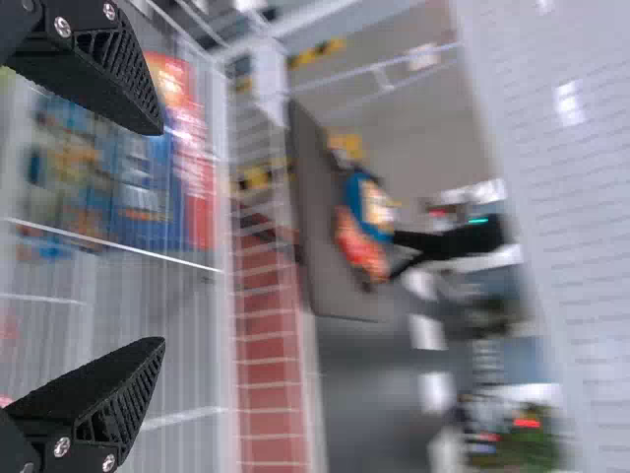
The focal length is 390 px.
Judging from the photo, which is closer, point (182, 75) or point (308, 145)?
point (182, 75)

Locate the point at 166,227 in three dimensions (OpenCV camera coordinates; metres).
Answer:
(-0.191, -0.009, 0.484)

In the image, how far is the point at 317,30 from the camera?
2.08 metres

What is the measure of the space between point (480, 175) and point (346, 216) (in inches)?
42.69

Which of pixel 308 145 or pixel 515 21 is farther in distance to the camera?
pixel 308 145

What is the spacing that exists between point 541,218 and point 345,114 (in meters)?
1.56

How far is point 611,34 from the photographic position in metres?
0.37

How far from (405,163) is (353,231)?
67.9 cm

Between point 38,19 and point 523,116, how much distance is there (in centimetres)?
40.0

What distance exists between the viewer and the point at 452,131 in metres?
1.76

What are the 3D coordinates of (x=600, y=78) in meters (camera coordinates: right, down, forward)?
(0.264, -0.147, 0.361)

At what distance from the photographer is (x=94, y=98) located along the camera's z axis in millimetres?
131

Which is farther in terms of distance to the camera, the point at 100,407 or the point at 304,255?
the point at 304,255

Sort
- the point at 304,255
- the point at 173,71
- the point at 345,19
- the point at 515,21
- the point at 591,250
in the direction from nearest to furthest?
the point at 591,250, the point at 515,21, the point at 173,71, the point at 304,255, the point at 345,19

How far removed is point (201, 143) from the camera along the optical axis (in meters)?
0.54

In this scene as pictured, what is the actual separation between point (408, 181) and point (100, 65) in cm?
213.6

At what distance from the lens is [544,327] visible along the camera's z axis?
1.078 feet

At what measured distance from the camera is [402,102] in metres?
1.71

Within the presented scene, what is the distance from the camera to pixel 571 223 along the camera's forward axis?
342 mm

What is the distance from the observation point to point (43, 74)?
0.12 metres

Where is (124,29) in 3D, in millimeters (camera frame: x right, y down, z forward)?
(-65, -68, 127)

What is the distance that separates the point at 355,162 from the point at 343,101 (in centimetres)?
28.6

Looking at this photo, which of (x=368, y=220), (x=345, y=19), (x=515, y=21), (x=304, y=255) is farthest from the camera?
(x=345, y=19)
